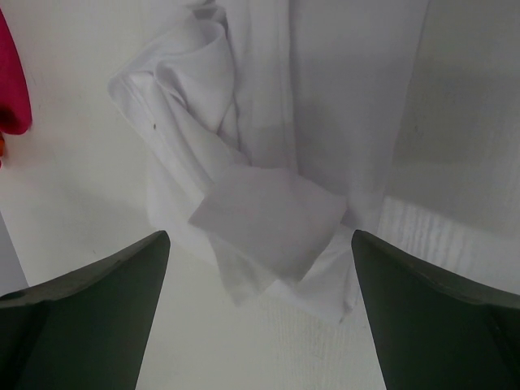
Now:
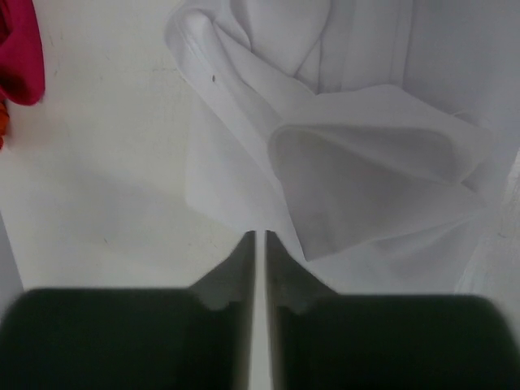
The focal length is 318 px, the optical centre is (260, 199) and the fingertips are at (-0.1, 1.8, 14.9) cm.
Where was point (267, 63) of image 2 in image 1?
[195, 121]
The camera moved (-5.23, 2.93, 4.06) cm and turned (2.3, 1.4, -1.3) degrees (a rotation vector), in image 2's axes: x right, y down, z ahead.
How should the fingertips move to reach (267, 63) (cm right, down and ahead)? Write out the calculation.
Same point in image 1: (195, 121)
Lens distortion: small
Without the rotation = (195, 121) rotated by (-2.3, -1.4, 1.3) degrees = (189, 133)
Parallax in x = 189 - 267 = -78 px
Pixels from centre = 189 - 260 = -71 px
Depth = (focal length × move right - pixels from centre × move ahead) / parallax = (318 × (-5.23) - (-71) × 4.06) / (-78) = (-1663.14 - (-288.26)) / (-78) = -1374.88 / (-78) = 17.6 cm
Right of the camera = (x - centre x) × depth / focal length = (267 - 260) × 17.6 / 318 = 0.4 cm
Down from the camera = (y - centre y) × depth / focal length = (63 - 199) × 17.6 / 318 = -7.5 cm
From the fingertips = (right, down, depth) - fingertips = (0.4, -7.5, 17.6) - (-0.1, 1.8, 14.9) = (0.5, -9.3, 2.7) cm
If I closed now, would that point be between the fingertips? no
